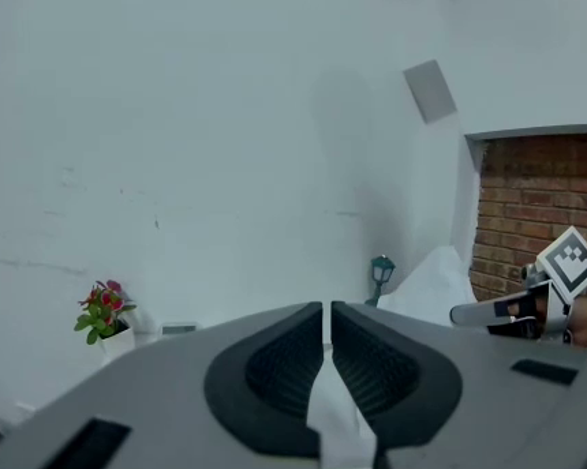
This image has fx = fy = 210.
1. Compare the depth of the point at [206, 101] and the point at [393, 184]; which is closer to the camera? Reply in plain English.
Comparing the point at [206, 101] and the point at [393, 184], the smaller distance from the camera belongs to the point at [206, 101].
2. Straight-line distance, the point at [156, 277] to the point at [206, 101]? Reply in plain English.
The estimated distance from the point at [206, 101] to the point at [156, 277] is 396mm.
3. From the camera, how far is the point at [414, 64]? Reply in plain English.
The camera is separated from the point at [414, 64] by 517mm.
